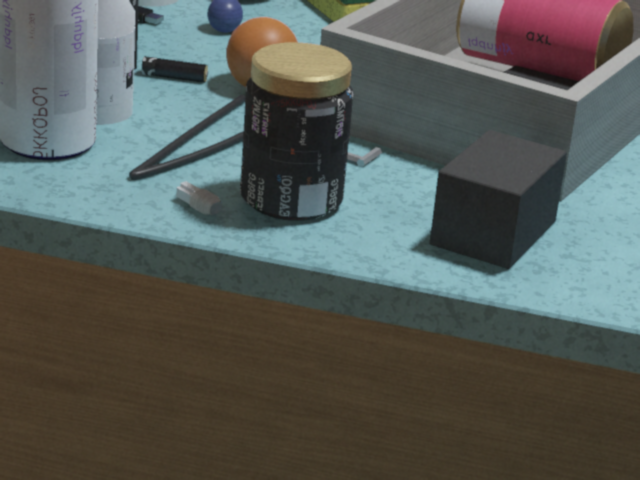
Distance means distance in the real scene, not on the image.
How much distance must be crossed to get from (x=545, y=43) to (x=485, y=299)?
11.76 inches

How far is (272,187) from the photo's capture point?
1036mm

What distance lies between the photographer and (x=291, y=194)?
3.396 ft

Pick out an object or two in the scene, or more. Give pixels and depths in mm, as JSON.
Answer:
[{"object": "box", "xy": [497, 198], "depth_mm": 997}, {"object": "plug", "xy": [199, 198], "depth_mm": 1045}]

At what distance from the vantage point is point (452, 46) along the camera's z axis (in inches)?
52.71

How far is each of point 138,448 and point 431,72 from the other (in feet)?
3.122

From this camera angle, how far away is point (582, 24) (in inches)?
46.81

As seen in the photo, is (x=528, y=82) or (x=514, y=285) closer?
(x=514, y=285)

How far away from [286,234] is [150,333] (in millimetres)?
1178

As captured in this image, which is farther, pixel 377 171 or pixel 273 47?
pixel 377 171

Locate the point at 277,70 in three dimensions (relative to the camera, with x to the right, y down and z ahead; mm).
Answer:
(-27, -106, 1009)

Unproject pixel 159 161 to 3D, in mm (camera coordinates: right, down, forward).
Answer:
(-111, -54, 1110)

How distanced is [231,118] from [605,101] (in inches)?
10.75

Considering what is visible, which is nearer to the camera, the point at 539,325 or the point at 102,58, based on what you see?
the point at 539,325

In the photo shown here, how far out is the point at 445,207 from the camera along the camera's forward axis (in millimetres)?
1018

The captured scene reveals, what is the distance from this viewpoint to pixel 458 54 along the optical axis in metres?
1.335

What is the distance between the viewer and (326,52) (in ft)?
3.422

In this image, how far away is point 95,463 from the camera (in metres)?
1.914
